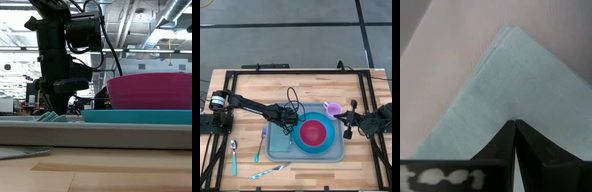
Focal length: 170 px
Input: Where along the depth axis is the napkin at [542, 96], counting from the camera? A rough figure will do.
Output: About 11 cm from the camera.
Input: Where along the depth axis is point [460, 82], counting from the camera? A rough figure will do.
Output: About 12 cm from the camera.
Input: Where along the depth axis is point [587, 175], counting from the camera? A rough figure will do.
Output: About 4 cm from the camera.
